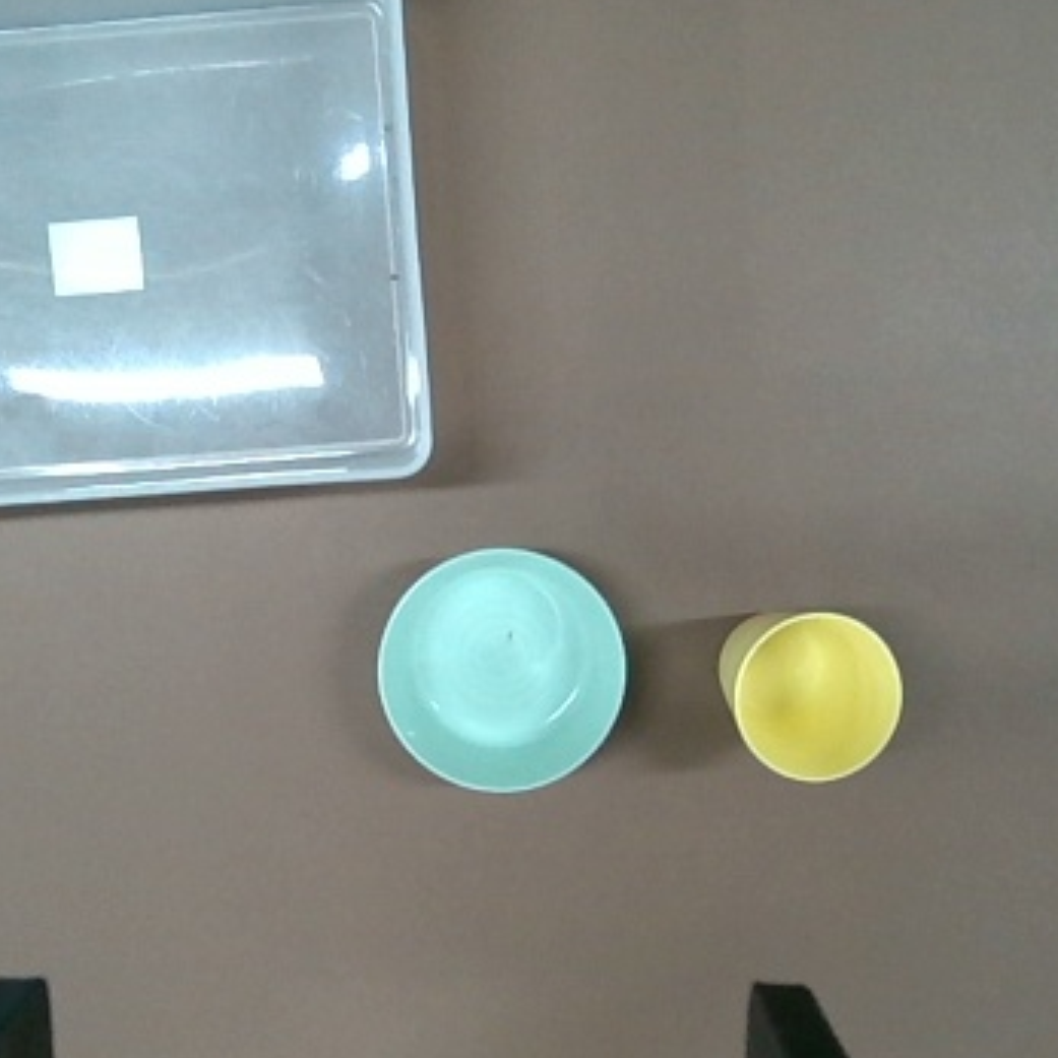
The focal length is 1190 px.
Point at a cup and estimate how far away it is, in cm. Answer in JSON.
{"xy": [812, 684], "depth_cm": 59.6}
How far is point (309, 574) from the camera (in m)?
0.606
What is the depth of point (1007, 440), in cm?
59.6
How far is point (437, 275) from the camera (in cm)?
58.7
